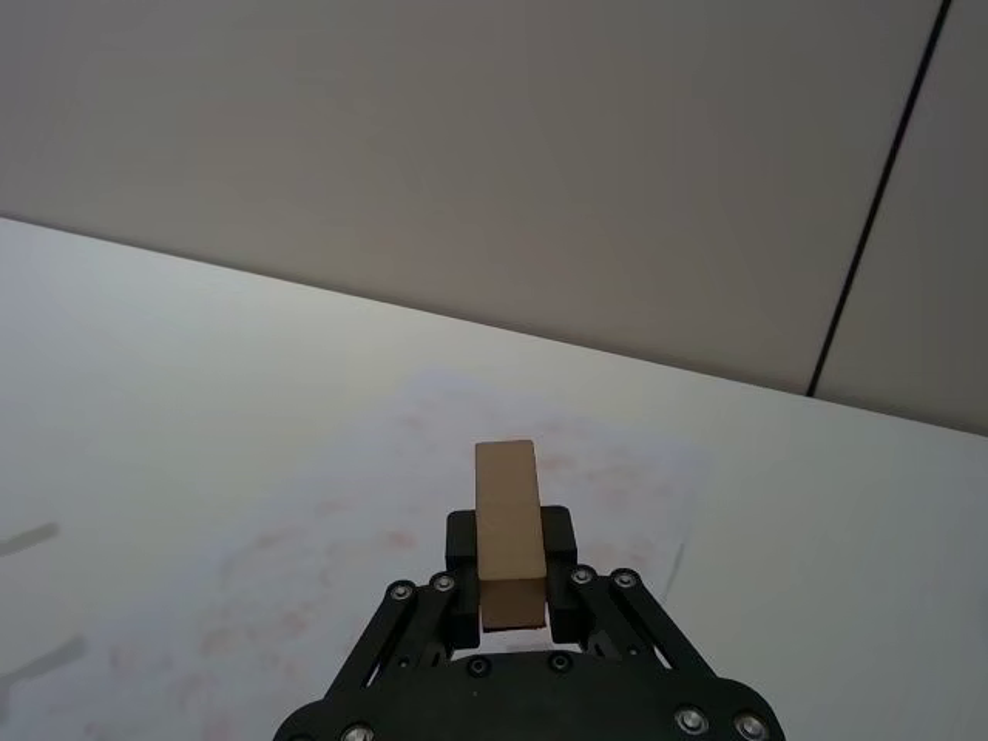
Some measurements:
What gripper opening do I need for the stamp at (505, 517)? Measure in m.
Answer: 0.018
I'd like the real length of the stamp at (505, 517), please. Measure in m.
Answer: 0.052
